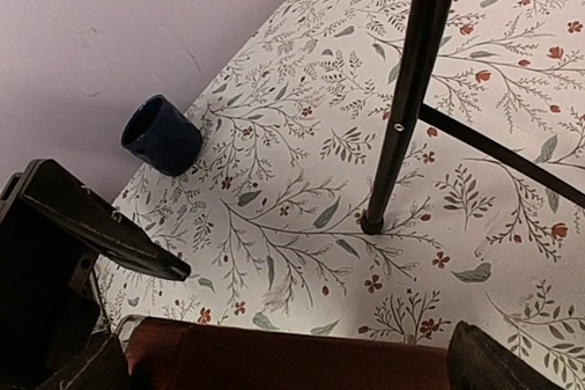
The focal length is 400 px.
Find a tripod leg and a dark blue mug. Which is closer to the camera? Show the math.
Tripod leg: pixel (422, 53), depth ≈ 13.0 cm
Dark blue mug: pixel (161, 134), depth ≈ 49.9 cm
Comparison: 13.0 < 49.9
Answer: tripod leg
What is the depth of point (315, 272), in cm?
32.1
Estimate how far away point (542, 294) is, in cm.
20.3
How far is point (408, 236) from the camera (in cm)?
28.9
